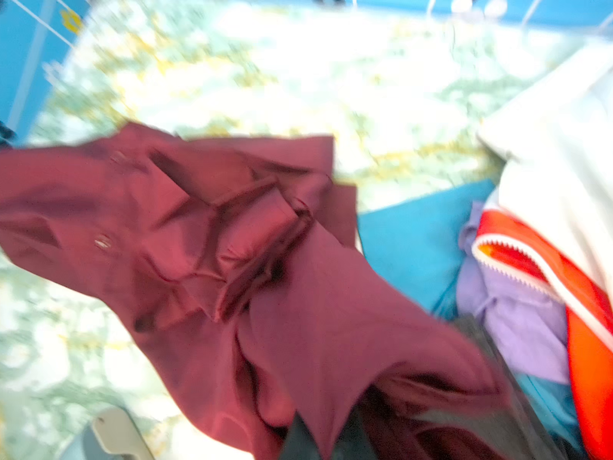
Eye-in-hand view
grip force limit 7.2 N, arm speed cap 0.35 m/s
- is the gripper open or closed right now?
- i can't tell for sure, since the dark shape at the bottom edge is mostly hidden by fabric.
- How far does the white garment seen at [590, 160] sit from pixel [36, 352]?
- About 600 millimetres
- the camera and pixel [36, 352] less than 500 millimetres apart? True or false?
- True
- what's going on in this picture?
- a crumpled dark red garment lies on a pale green and yellow marbled surface, with a pile of other colorful fabrics to its right.
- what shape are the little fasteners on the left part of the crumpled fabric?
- small and round
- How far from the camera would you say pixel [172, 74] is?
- About 373 millimetres
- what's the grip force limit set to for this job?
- 7.2 N
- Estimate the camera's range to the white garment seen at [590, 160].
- About 193 millimetres
